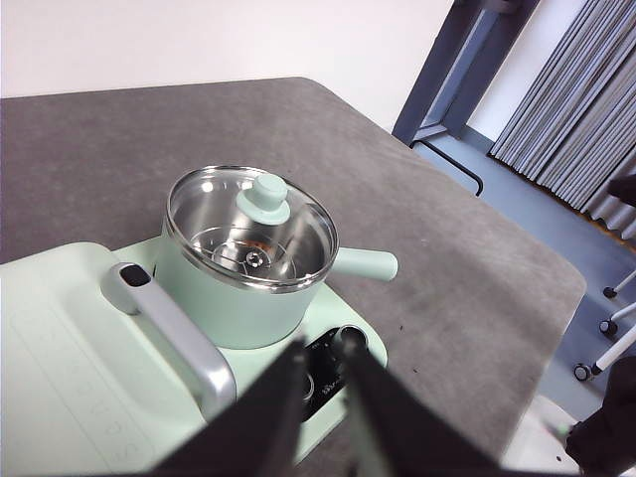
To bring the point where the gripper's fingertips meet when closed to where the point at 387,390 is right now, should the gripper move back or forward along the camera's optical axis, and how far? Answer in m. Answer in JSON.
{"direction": "back", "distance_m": 0.034}

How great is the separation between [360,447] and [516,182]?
361.7 centimetres

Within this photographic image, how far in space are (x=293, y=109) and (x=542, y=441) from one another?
739mm

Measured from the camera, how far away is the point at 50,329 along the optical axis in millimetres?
323

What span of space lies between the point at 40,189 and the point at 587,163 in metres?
3.400

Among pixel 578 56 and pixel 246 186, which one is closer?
pixel 246 186

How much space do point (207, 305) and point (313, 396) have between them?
0.122 meters

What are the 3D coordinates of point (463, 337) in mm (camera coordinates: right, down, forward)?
(187, 134, 613)

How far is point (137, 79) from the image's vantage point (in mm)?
782

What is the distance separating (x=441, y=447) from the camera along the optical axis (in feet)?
0.235

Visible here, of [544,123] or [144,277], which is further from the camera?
[544,123]

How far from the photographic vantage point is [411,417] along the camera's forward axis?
0.261 feet

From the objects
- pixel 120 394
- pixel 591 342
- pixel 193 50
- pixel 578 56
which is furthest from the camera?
pixel 578 56

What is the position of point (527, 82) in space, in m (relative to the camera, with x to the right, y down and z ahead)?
(1.441, -1.116, 3.244)

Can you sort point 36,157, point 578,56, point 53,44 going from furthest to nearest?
point 578,56
point 53,44
point 36,157

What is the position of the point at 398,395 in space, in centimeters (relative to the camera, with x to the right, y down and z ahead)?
(1.4, 3.0, 8.8)

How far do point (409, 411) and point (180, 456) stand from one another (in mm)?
39

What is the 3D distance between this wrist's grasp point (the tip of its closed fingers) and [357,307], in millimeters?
465

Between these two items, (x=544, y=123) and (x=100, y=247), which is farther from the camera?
(x=544, y=123)

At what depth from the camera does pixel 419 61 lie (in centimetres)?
152.3

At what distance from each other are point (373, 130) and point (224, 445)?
3.293ft

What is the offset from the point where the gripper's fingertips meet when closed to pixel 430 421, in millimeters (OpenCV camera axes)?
(17, 2, -44)

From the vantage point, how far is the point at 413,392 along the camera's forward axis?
0.514 meters

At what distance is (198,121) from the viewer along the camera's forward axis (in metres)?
0.780

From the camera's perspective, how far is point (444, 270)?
0.715 meters

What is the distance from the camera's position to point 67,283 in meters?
0.354

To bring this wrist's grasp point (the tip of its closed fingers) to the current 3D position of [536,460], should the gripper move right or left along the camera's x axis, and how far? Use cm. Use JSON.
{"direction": "right", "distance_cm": 23.1}
